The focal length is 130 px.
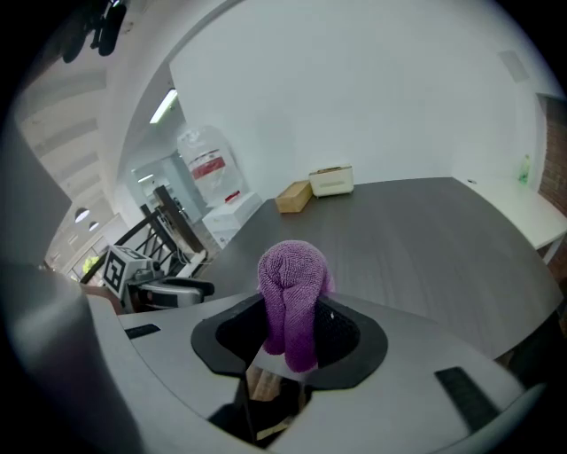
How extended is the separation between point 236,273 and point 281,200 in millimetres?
368

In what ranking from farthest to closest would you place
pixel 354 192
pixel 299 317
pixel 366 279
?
1. pixel 354 192
2. pixel 366 279
3. pixel 299 317

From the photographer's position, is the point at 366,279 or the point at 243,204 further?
the point at 243,204

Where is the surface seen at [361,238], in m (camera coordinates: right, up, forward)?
(0.212, -0.039, 0.363)

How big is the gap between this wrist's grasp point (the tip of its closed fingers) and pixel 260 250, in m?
0.373

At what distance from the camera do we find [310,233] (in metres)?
0.459

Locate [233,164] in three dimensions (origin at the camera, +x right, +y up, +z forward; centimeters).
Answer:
(-32.2, 35.4, 71.4)

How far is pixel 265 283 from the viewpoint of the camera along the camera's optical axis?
0.091 m

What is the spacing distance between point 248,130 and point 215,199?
445mm

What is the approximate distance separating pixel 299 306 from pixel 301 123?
0.764 metres

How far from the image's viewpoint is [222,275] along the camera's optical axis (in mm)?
412

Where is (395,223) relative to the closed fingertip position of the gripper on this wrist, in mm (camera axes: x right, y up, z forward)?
(347, 59, 253)

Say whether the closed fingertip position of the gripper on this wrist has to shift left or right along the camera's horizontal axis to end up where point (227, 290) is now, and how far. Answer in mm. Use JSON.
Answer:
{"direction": "left", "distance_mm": 173}

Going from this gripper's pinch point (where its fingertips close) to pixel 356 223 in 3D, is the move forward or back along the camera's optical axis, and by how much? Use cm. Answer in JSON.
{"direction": "forward", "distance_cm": 32.0}

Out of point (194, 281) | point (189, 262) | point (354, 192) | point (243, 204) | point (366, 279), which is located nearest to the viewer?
point (194, 281)

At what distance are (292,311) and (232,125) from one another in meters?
0.945

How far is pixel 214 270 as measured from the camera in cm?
44.6

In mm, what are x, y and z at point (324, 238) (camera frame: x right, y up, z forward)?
(114, -45, 413)

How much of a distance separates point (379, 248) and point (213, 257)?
221.6 centimetres

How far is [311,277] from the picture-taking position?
0.286 ft

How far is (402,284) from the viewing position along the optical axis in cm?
21.3

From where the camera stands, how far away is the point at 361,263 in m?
0.295

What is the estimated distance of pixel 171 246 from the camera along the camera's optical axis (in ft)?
5.786

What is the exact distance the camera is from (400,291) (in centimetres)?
20.5

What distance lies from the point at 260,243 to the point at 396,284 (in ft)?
1.443

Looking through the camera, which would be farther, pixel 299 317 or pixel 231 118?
pixel 231 118

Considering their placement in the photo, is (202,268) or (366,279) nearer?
(366,279)
